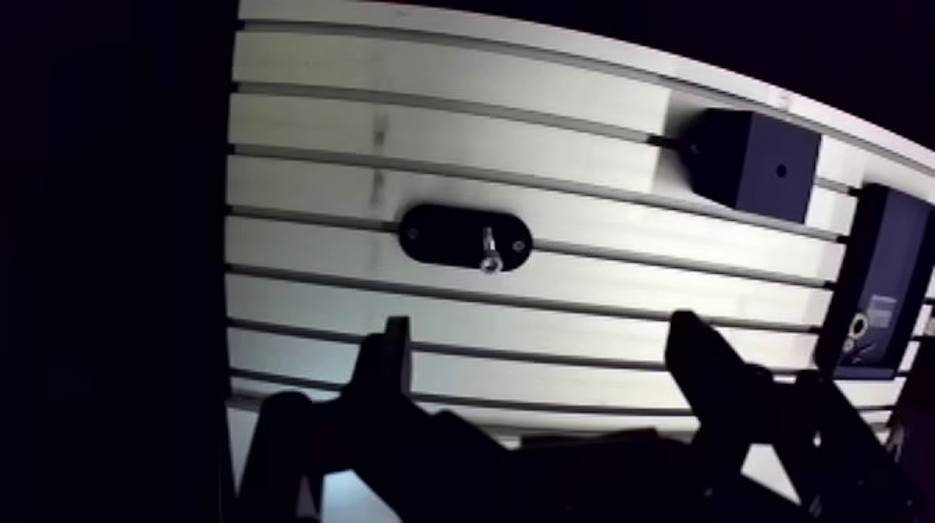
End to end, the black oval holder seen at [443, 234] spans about 4.2 in.
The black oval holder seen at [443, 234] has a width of 1.8 in.
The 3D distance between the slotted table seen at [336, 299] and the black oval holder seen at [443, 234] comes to 4.2 in.
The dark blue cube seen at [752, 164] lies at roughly 13.3 in from the camera.
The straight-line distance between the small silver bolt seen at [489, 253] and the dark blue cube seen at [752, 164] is 8.1 in.
